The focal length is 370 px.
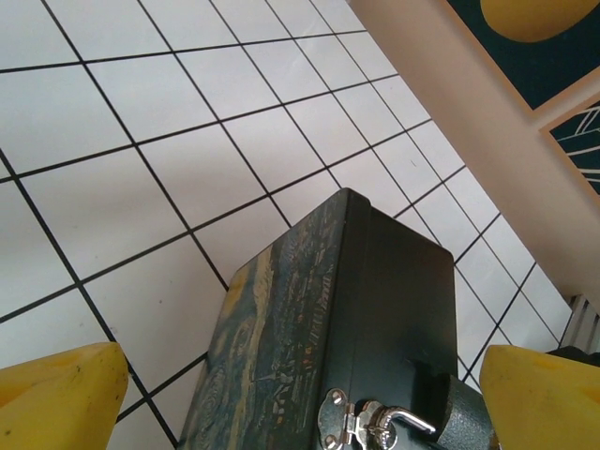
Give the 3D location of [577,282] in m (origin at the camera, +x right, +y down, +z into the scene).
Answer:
(0.489, 0.097, 0.641)

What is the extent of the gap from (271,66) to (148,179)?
0.828ft

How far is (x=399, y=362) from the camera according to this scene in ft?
0.574

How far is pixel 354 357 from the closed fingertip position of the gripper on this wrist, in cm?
7.7

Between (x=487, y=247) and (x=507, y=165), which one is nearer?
(x=487, y=247)

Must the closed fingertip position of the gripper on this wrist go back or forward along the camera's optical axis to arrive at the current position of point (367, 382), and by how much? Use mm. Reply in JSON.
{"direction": "forward", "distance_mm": 68}

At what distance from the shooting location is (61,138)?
320 mm

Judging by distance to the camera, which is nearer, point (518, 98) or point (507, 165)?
point (518, 98)

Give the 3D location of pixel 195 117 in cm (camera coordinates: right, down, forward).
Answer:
(-11.1, -11.8, 39.9)

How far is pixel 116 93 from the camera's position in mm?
364

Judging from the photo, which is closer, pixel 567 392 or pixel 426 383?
pixel 567 392

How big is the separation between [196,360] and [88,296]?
0.097 metres

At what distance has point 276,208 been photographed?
15.81 inches

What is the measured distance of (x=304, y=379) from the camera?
160 mm

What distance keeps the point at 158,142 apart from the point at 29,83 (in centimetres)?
11.7

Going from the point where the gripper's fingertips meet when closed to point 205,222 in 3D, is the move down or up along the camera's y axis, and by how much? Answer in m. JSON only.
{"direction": "up", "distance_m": 0.038}

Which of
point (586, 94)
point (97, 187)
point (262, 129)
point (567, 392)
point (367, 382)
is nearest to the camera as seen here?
point (567, 392)

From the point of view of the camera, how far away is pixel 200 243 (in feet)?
1.123

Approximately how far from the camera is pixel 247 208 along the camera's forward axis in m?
0.384

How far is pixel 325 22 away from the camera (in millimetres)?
610

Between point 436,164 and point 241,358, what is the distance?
0.480 metres

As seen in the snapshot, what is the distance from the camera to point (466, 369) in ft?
1.439

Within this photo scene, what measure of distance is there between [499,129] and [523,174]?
8.9cm

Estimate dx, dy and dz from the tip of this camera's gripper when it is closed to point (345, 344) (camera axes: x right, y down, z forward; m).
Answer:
(0.019, 0.017, 0.069)

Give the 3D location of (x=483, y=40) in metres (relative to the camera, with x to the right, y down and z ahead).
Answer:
(0.306, -0.308, 0.606)

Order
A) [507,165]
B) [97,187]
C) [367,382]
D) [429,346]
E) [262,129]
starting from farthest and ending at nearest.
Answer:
[507,165]
[262,129]
[97,187]
[429,346]
[367,382]

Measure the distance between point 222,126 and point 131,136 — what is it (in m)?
0.100
